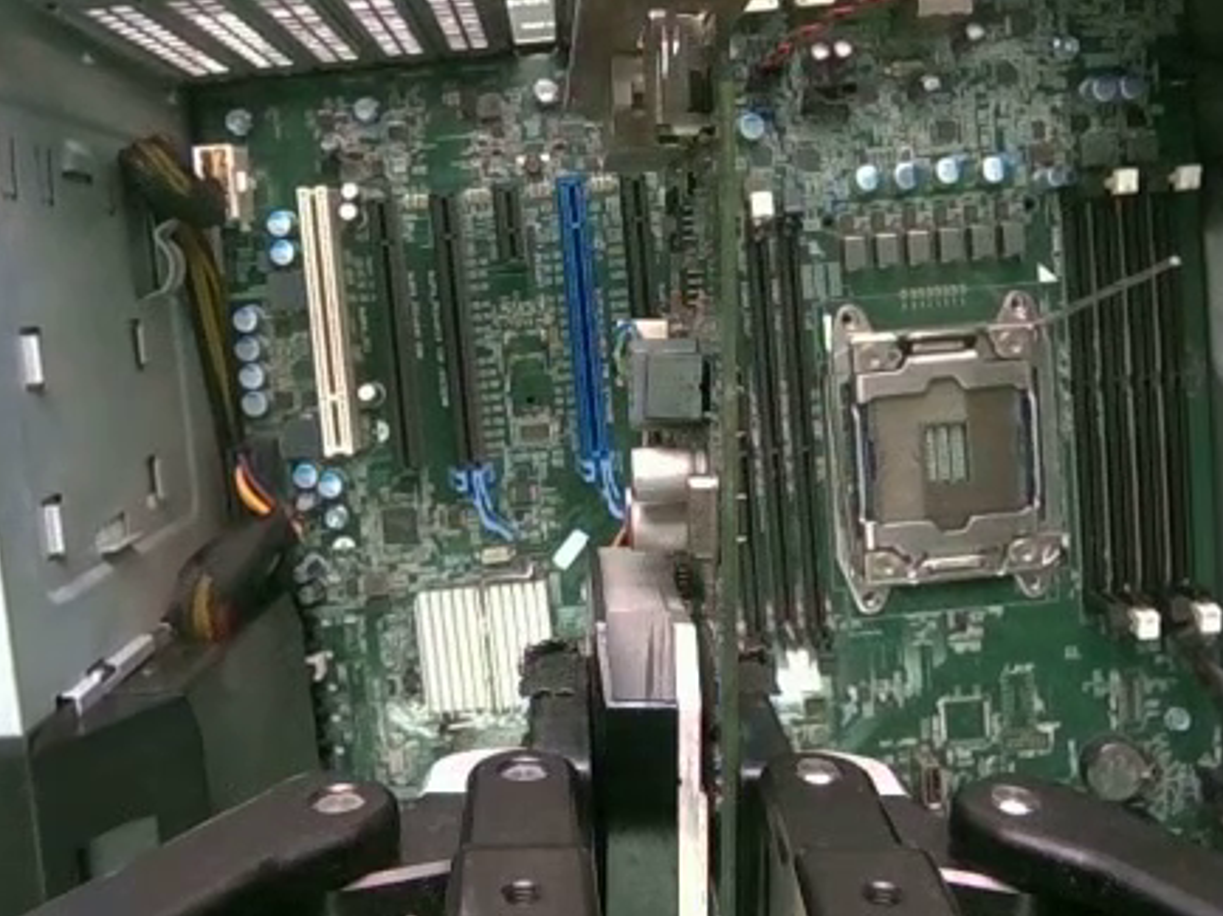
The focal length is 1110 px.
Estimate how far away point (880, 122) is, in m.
0.360
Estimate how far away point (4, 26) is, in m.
0.246
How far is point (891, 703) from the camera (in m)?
0.372
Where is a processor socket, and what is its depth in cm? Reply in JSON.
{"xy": [939, 410], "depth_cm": 36.3}
